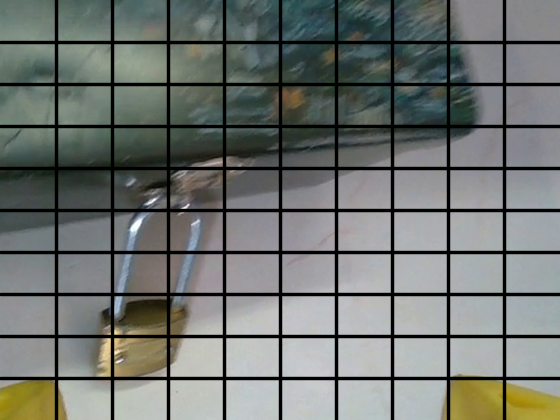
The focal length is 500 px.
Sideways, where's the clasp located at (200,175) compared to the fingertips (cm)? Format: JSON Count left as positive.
{"left_cm": 1.3}
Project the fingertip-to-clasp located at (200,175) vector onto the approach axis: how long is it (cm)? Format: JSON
{"result_cm": 5.0}
